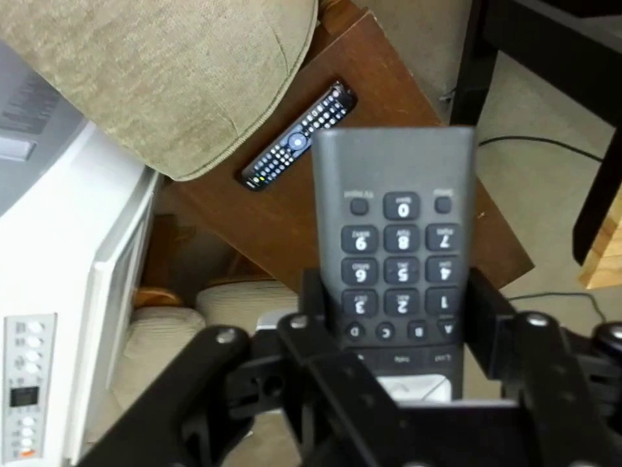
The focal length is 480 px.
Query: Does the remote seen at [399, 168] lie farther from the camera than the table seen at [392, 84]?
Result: No.
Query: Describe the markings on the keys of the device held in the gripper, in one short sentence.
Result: The dark keys carry white digits and small letters that appear upside down.
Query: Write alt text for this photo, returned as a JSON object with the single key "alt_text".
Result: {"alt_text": "A black gripper holds a dark gray remote with a number keypad, upside down, above a room with a brown table, a beige cushioned seat and a white appliance."}
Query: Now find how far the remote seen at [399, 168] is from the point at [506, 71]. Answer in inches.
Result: 55 in.
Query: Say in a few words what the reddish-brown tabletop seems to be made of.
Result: Wood, or a wood-like veneer
